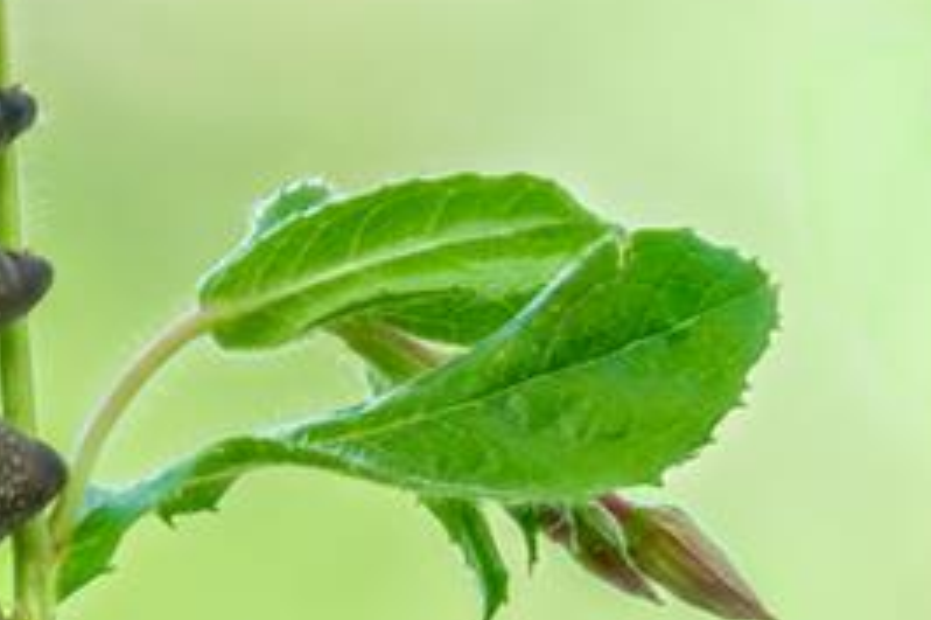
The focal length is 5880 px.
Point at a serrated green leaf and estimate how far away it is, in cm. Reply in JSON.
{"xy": [512, 401], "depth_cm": 26.1}
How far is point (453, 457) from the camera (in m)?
0.260
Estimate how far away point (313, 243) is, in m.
0.268
